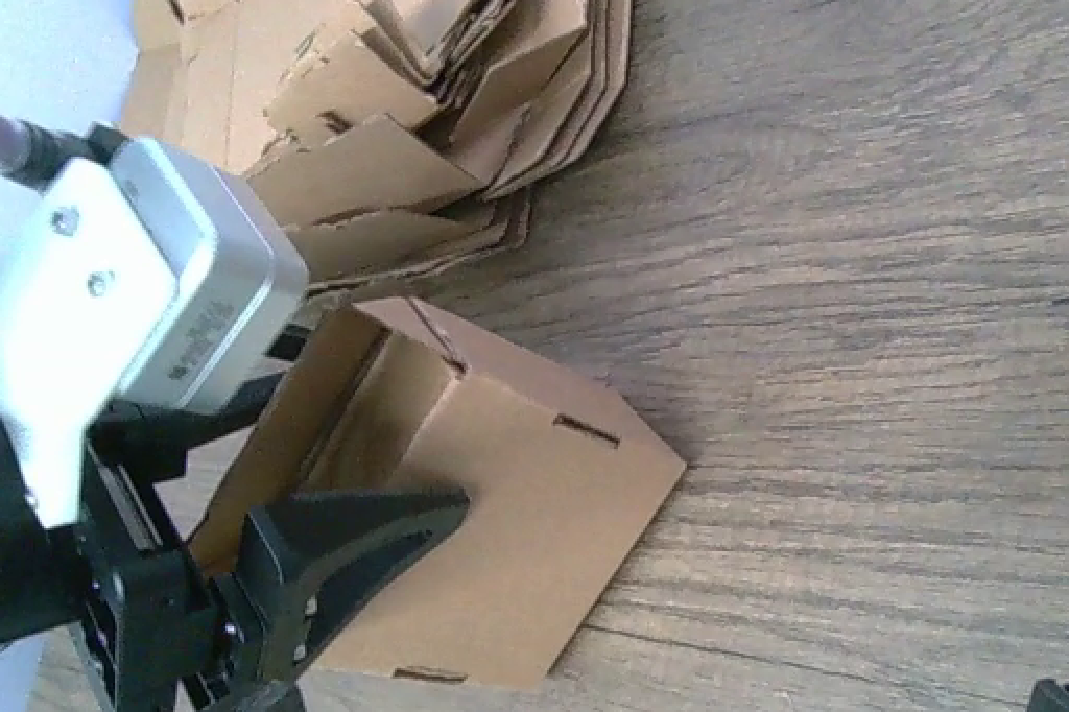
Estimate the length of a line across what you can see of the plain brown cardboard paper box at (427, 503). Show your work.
True size ≈ 13.7 cm
Endpoints: (274, 403), (589, 608)
Apparent size = √((589 - 274)² + (608 - 403)²) = 376 px
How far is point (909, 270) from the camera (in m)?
0.285
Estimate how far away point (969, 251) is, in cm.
27.4
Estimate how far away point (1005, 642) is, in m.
0.239
